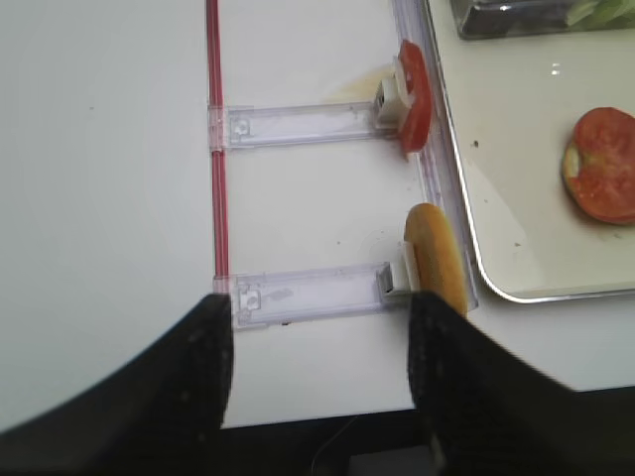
Question: i need the depth for the spot at <428, 276>
I need it in cm. Format: JSON
Answer: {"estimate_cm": 29.6}

Question: i need the depth for the spot at <474, 300>
I need it in cm. Format: JSON
Answer: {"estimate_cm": 35.5}

Question: i need the depth for the spot at <369, 111>
I need it in cm. Format: JSON
Answer: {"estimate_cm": 40.6}

Question: i need the depth for the spot at <493, 78>
I need it in cm. Format: JSON
Answer: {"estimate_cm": 41.8}

Question: i need the depth for the spot at <515, 66>
I need it in cm. Format: JSON
Answer: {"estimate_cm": 42.3}

Question: i need the depth for the spot at <129, 21>
I need it in cm. Format: JSON
Answer: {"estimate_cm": 42.6}

Question: Along the viewing direction, how far away is the spot at <37, 225> (cm)? Format: JSON
Answer: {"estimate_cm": 36.7}

